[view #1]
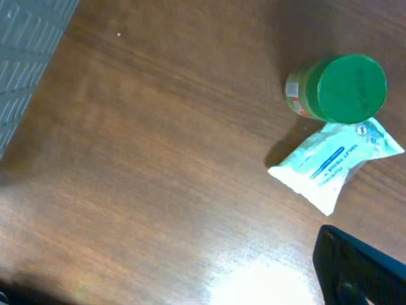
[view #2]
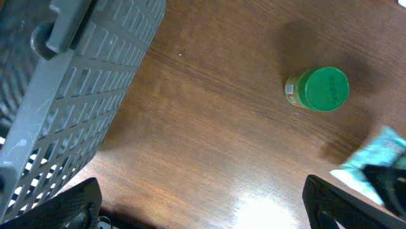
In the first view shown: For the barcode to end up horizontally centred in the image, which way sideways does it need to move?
left
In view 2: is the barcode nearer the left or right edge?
right
